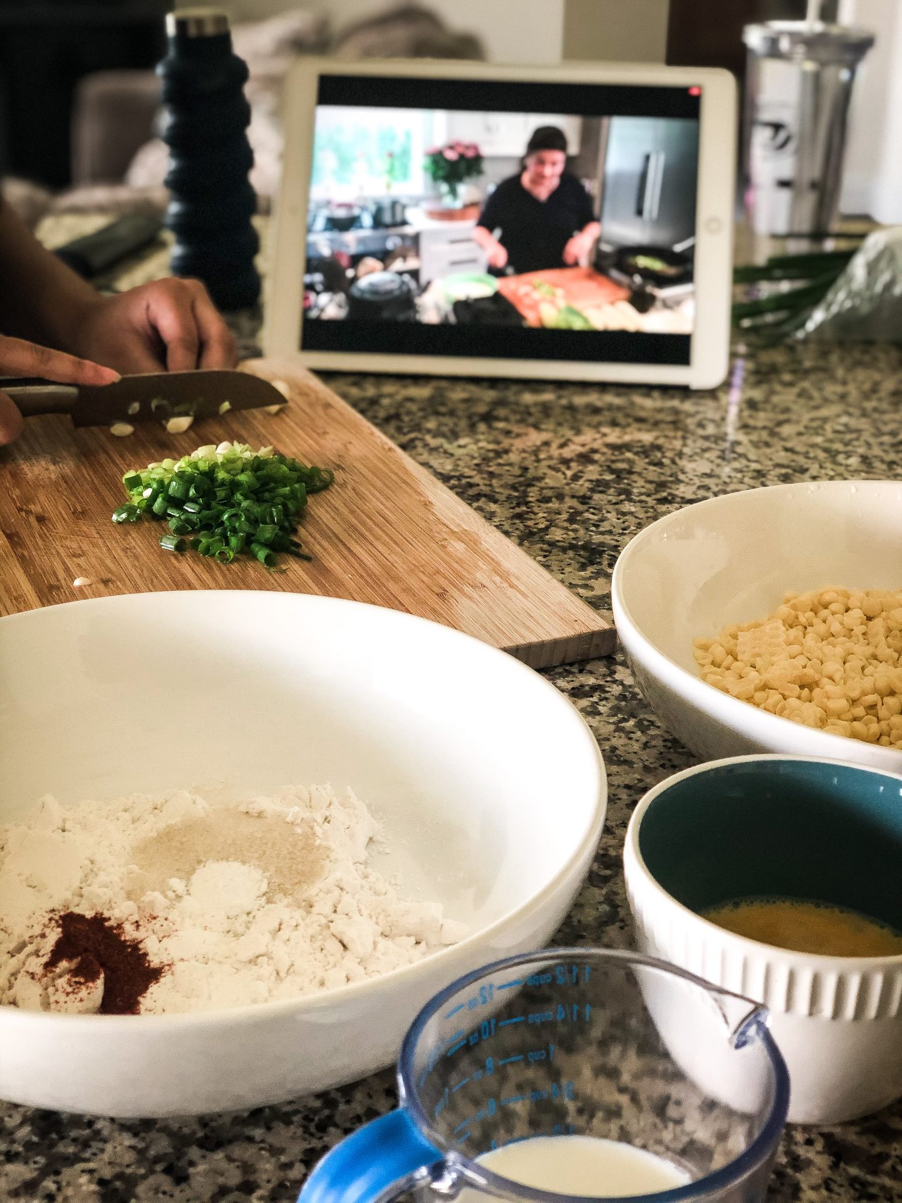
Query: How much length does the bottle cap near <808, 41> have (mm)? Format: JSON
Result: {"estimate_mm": 80}
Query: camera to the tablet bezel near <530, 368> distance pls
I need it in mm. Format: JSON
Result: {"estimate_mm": 1041}
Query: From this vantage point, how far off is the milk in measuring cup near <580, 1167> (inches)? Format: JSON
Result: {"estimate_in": 22.1}
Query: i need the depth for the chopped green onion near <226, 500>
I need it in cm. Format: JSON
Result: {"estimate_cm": 84.8}
